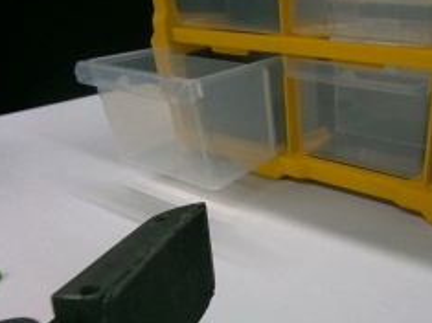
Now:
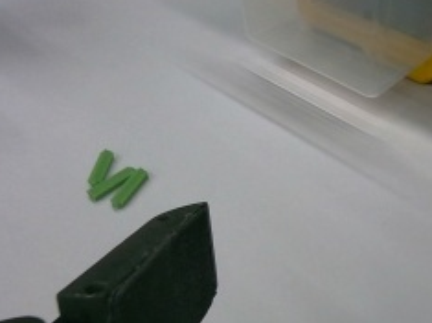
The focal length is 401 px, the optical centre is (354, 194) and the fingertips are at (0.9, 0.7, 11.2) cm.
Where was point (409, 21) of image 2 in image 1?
[244, 129]
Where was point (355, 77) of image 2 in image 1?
[201, 176]
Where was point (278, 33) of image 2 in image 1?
[154, 155]
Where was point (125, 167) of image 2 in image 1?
out of view
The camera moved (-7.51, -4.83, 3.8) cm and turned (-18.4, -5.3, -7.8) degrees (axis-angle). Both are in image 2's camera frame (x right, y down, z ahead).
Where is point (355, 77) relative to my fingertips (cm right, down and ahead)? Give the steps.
Same point in image 1: (201, 176)
Lens distortion: small
With the camera's turn undone = (201, 176) rotated by (18.4, 5.3, 7.8) degrees = (245, 24)
Shift in x = 245 - 355 = -110 px
Pixels from centre = 245 - 354 = -109 px
Depth = (focal length * move right - pixels from centre * move ahead) / shift = (401 * (-7.51) - (-109) * 3.8) / (-110) = (-3011.51 - (-414.2)) / (-110) = -2597.31 / (-110) = 23.6 cm
Right of the camera = (x - centre x) * depth / focal length = (355 - 354) * 23.6 / 401 = 0.1 cm
Down from the camera = (y - centre y) * depth / focal length = (77 - 194) * 23.6 / 401 = -6.9 cm
Offset = (right, down, depth) - fingertips = (0.1, -6.9, 23.6) - (0.9, 0.7, 11.2) = (-0.8, -7.6, 12.4) cm
Between the fingers? no
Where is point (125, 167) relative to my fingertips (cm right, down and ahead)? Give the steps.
Same point in image 1: out of view, so can't triangulate
Depth ~ 22.1 cm
Right of the camera = (x - centre x) * depth / focal length = (125 - 354) * 22.1 / 401 = -12.6 cm
Down from the camera = (y - centre y) * depth / focal length = (167 - 194) * 22.1 / 401 = -1.5 cm
Offset = (right, down, depth) - fingertips = (-12.6, -1.5, 22.1) - (0.9, 0.7, 11.2) = (-13.5, -2.2, 10.9) cm
Between the fingers? no
